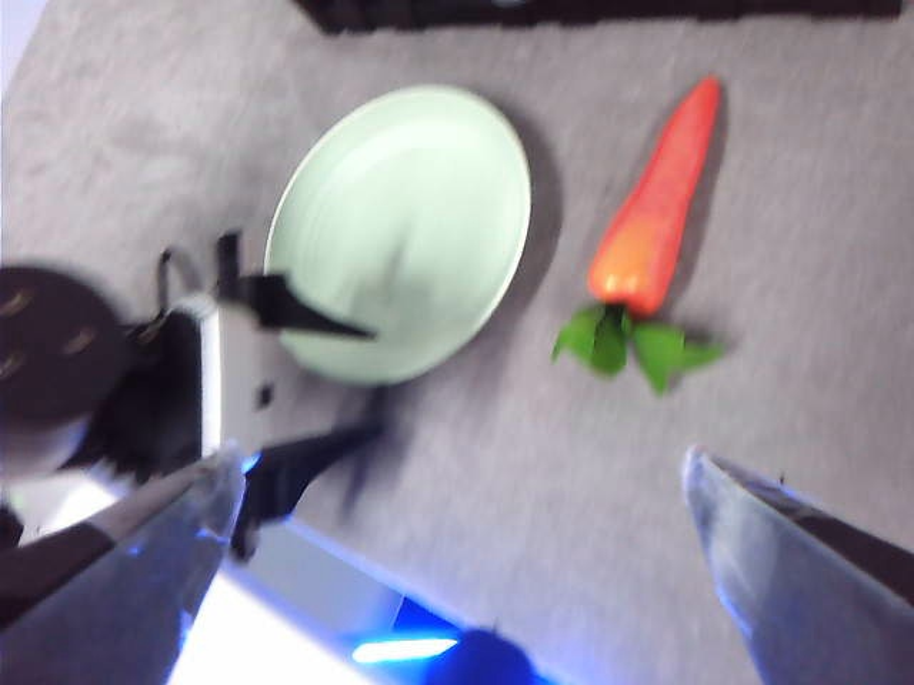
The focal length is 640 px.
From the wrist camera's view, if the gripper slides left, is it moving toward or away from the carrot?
away from
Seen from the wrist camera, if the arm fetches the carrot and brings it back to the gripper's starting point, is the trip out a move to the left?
no
